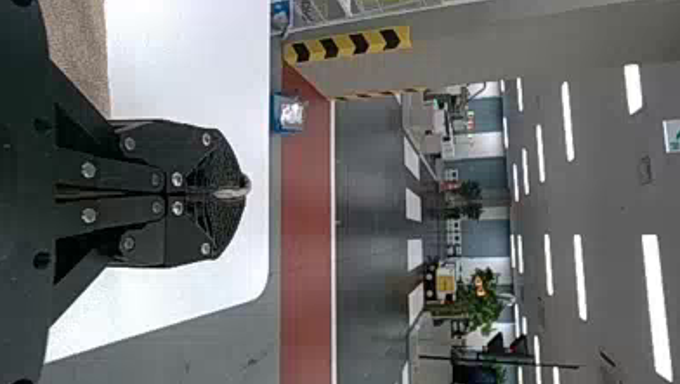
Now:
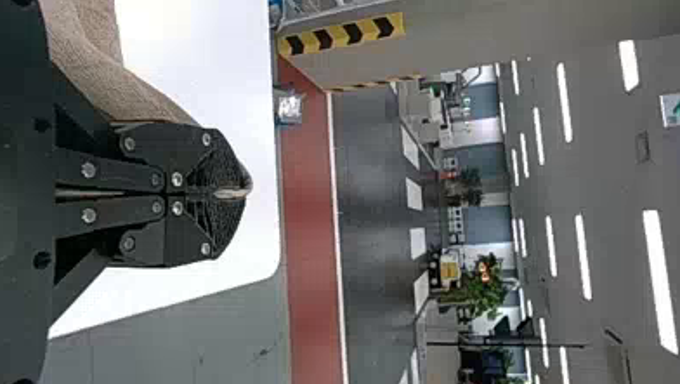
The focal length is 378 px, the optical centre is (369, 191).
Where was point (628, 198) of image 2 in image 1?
[628, 221]
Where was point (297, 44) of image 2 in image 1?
[303, 51]
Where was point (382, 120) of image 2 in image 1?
[384, 130]
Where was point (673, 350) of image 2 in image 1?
[668, 377]
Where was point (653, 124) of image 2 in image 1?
[655, 149]
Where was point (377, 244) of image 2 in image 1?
[373, 254]
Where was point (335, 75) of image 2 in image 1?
[340, 84]
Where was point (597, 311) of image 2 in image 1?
[593, 333]
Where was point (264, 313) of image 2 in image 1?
[255, 321]
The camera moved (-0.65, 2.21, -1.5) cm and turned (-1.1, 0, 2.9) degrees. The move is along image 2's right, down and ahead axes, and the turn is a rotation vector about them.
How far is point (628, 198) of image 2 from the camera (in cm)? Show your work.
In image 1: (628, 221)
Lens distortion: small
Corrected for the turn = (628, 221) rotated by (1.1, 0, -2.9) degrees = (629, 201)
Parallax in y = 201 − 198 = 3 px, too small to triangulate
Depth by eye ≈ 395.0 cm
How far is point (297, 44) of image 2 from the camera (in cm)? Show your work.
In image 1: (303, 51)
Lens distortion: small
Corrected for the turn = (303, 51) rotated by (1.1, 0, -2.9) degrees = (295, 46)
Parallax in x = 295 − 297 = -2 px, too small to triangulate
Depth by eye ≈ 233.9 cm
